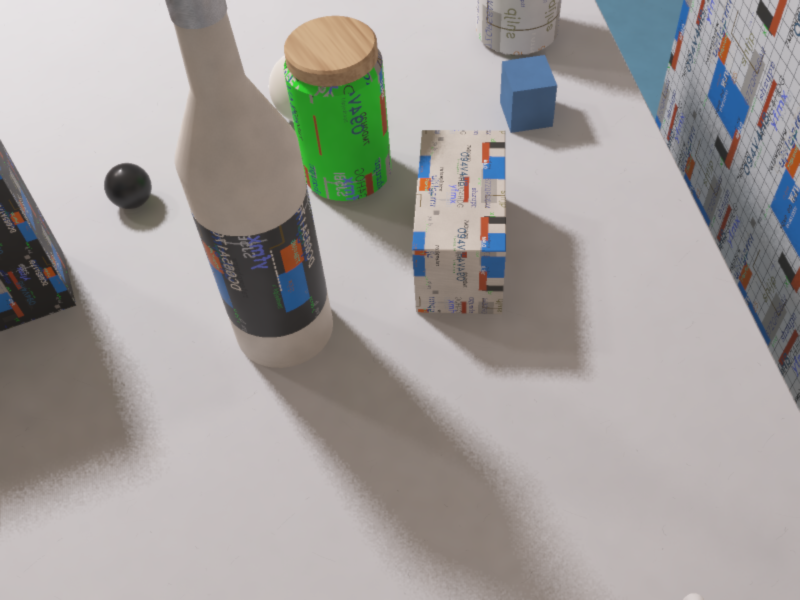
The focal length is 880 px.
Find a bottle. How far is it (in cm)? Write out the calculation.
Position in the image: (248, 196)
Edge pixels: (184, 192), (303, 168)
Size in the image = √((303 − 184)² + (192 − 168)²) = 121 px
Real size ≈ 7.3 cm
Distance from the camera = focal length × real size / size in the image = 880 × 7.3 / 121 = 53.1 cm
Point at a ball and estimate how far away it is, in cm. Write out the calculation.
Position in the image: (127, 185)
Edge pixels: (104, 186), (151, 186)
Size in the image = 151 − 104 = 47 px
Real size ≈ 3.8 cm
Distance from the camera = focal length × real size / size in the image = 880 × 3.8 / 47 = 71.1 cm
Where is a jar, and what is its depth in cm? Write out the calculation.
Position in the image: (339, 106)
Edge pixels: (329, 16), (344, 200)
Size in the image = √((344 − 329)² + (200 − 16)²) = 185 px
Real size ≈ 15.1 cm
Distance from the camera = focal length × real size / size in the image = 880 × 15.1 / 185 = 71.8 cm
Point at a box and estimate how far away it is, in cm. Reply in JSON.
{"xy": [460, 222], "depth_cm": 63.7}
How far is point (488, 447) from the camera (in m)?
0.611
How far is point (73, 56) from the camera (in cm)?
90.5
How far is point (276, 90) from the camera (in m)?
0.782
